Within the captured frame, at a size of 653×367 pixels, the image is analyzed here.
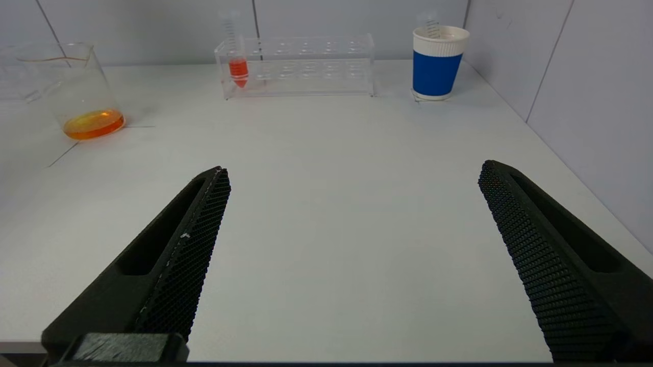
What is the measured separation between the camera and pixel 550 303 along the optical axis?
85mm

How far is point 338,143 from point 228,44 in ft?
0.938

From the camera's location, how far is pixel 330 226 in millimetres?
303

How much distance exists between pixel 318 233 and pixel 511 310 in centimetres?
15.9

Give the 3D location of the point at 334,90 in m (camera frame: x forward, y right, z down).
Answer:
(0.527, 0.009, -0.154)

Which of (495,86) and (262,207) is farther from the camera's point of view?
(495,86)

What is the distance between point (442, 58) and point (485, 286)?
0.326 meters

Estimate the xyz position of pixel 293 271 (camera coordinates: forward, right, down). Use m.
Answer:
(0.265, -0.029, 0.067)

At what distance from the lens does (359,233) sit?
296mm

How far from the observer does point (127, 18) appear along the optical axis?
62.5 cm

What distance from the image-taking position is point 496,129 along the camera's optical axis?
0.434 m

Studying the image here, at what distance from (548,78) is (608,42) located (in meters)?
0.088

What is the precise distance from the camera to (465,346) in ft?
0.702

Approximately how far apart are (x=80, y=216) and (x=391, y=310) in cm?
30.5

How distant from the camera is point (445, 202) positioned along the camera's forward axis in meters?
0.326

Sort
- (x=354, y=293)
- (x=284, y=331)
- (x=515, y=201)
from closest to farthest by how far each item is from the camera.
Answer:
(x=515, y=201) → (x=284, y=331) → (x=354, y=293)

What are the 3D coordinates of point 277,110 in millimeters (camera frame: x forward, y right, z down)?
(492, -76, -115)

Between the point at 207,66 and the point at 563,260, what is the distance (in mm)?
700

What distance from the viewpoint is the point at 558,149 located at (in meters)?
0.381

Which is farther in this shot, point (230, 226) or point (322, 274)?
point (230, 226)

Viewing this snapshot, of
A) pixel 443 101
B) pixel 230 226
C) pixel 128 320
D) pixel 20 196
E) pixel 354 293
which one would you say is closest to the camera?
pixel 128 320

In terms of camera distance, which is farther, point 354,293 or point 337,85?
point 337,85

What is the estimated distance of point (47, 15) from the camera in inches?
24.51
